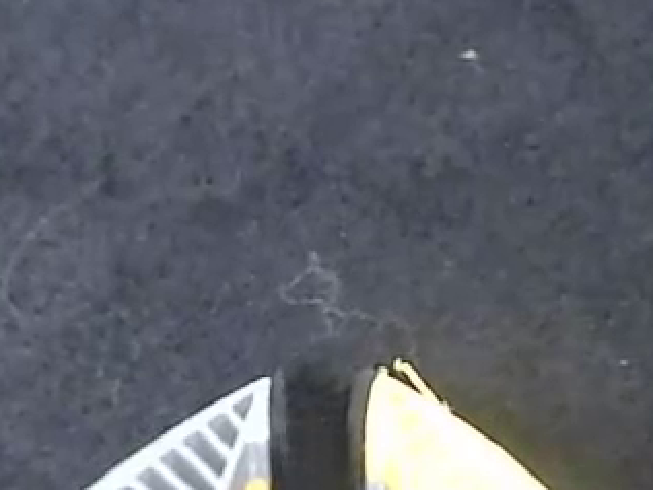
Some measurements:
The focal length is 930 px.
**does the surface at (295, 406) sit further than 17 cm away from the lens
Return a boolean.**
false

**What is the distance between the surface at (244, 351) and the surface at (489, 239), measured point to point?**
3.7 cm

**How far from the surface at (163, 237) is the surface at (577, 132)?**
5.7 cm

**In this picture, how far from the camera is the surface at (489, 239)?**
12.4 cm

**How far into the scene is the surface at (501, 169), counting from the camera?**
12.3 cm

**Say how far the surface at (635, 186) is from the surface at (501, 169).**
1.8 cm

**depth from camera for the surface at (635, 186)**
12.2 cm

